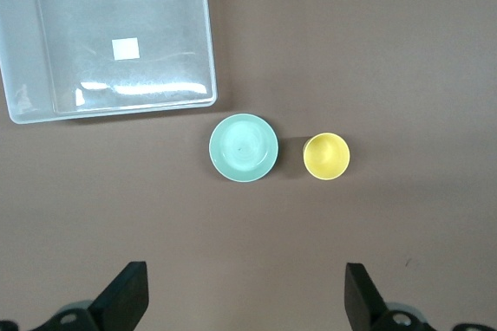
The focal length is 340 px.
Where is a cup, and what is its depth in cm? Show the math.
Pixel: (326, 157)
Edges: (303, 156), (349, 156)
Apparent size = 349 - 303 = 46 px
Physical size ≈ 8.2 cm
Distance from the camera = focal length * physical size / apparent size = 340 * 8.2 / 46 = 60.6 cm
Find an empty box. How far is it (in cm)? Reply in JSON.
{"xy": [17, 58], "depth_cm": 53.6}
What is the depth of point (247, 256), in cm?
65.5
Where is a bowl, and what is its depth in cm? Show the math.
Pixel: (244, 147)
Edges: (209, 148), (278, 148)
Apparent size = 278 - 209 = 69 px
Physical size ≈ 12.5 cm
Distance from the camera = focal length * physical size / apparent size = 340 * 12.5 / 69 = 61.6 cm
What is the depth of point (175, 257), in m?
0.651
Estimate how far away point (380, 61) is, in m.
0.616
